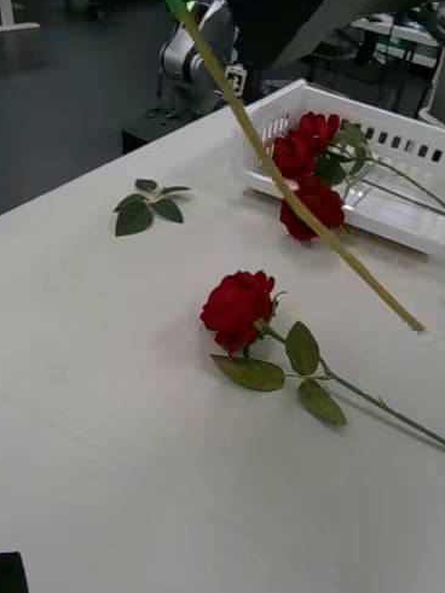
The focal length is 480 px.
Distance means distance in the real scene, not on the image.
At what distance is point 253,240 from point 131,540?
0.43m

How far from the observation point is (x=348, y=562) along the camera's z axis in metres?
0.34

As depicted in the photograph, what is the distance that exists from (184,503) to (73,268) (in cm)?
31.8

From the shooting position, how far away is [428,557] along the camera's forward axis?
34.6 centimetres

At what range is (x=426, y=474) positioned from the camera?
0.41 meters

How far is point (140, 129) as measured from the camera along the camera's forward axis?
7.923 ft

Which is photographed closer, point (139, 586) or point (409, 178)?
point (139, 586)

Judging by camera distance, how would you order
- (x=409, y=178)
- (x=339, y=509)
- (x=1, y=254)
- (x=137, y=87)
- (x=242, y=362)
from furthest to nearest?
(x=137, y=87) > (x=409, y=178) > (x=1, y=254) > (x=242, y=362) > (x=339, y=509)

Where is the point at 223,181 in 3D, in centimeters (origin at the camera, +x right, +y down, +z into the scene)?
(0.2, -18.8, 79.7)

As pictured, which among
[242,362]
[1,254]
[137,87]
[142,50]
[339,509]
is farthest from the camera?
[142,50]

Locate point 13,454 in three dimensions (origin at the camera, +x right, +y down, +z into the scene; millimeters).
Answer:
(-165, 126, 372)

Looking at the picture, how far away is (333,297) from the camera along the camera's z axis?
1.933ft

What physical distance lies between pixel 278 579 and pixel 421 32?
8.964 ft

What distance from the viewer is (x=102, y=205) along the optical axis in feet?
2.25

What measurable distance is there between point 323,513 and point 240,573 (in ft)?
0.27

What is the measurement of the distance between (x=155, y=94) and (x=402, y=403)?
344.4 cm

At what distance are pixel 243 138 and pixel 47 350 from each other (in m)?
0.44

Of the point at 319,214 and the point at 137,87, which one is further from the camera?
the point at 137,87

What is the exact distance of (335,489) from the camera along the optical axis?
0.38 metres

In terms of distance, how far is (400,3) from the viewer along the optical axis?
18.7 centimetres

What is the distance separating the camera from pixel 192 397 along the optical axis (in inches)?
17.33

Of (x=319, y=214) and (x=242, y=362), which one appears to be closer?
(x=242, y=362)

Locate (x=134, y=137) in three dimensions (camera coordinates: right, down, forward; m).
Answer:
(-0.418, -0.764, 2.351)
